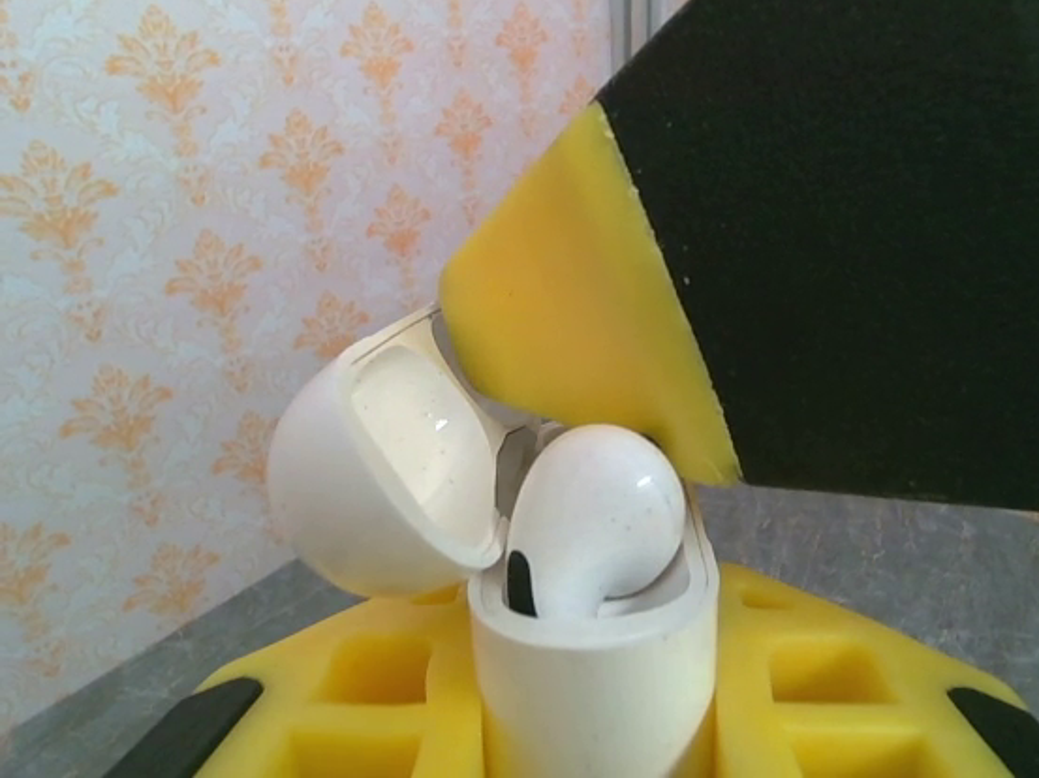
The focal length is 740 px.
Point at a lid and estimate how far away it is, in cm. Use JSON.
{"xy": [382, 459], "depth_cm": 6.3}
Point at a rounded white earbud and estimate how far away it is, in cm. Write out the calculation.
Pixel: (598, 510)
Edges: (595, 425), (595, 617)
Size in pixels = 617 - 425 = 192 px
Physical size ≈ 1.6 cm
Depth = focal length × physical size / size in pixels = 740 × 1.6 / 192 = 6.2 cm
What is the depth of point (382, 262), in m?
0.548
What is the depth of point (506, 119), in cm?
61.3
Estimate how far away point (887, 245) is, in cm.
5.4
